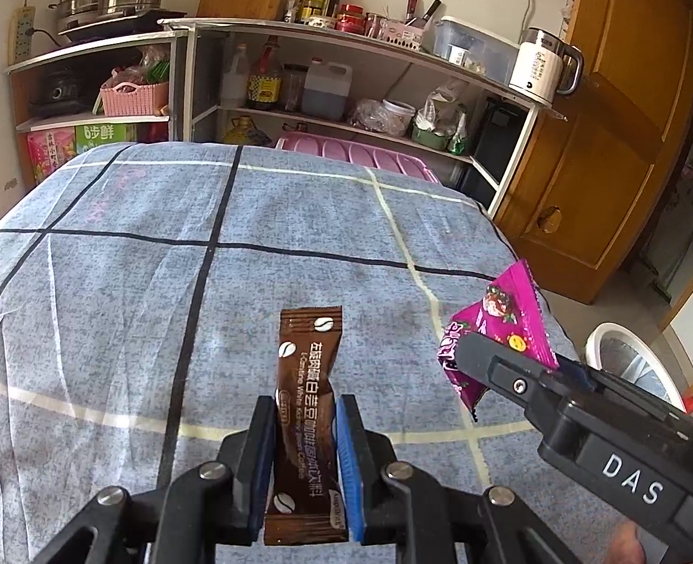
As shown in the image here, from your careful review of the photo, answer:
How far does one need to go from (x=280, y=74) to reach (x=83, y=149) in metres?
0.737

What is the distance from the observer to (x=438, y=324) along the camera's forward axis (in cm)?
24.3

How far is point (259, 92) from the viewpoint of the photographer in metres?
1.035

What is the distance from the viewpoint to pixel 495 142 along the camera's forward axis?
1.138 metres

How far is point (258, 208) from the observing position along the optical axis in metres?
0.305

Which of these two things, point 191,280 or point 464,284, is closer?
point 191,280

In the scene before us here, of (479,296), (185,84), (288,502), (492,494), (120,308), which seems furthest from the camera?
(185,84)

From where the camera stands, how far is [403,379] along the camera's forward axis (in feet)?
0.653

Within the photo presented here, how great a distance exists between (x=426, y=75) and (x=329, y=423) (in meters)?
1.400

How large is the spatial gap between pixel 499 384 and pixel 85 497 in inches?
7.25

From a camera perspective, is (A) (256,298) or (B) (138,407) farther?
(A) (256,298)

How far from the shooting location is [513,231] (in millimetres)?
1243

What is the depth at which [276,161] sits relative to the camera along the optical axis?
39.3cm

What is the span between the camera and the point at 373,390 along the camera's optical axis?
18.8 cm

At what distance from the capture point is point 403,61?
3.683 ft

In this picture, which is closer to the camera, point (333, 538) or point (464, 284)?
point (333, 538)

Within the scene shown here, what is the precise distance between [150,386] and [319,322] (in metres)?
0.103

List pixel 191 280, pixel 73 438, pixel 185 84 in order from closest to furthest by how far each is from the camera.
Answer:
pixel 73 438, pixel 191 280, pixel 185 84

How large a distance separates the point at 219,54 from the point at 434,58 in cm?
71.3

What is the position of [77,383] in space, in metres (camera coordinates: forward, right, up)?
(0.135, -0.144, -0.052)

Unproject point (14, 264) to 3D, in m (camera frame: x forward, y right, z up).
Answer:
(0.173, -0.260, 0.024)

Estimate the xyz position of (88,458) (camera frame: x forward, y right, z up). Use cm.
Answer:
(11.0, -12.0, -8.1)
